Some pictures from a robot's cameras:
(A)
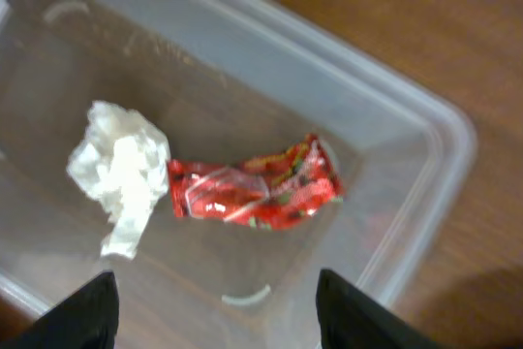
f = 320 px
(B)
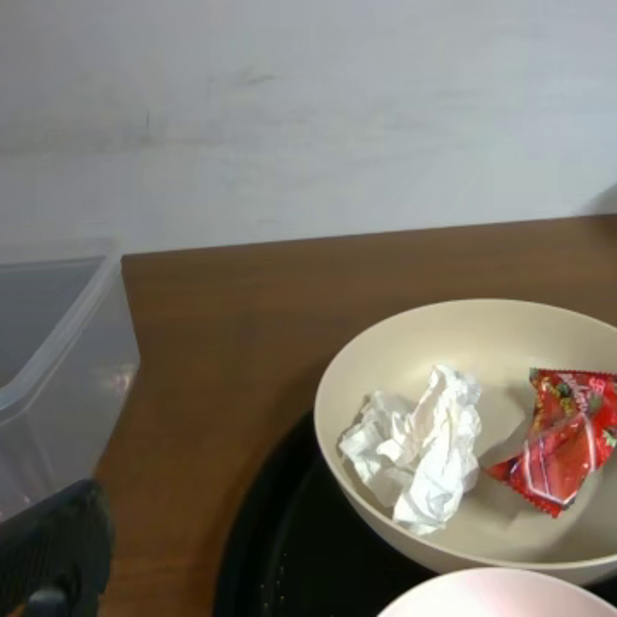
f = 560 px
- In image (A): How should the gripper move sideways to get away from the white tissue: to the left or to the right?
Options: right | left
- right
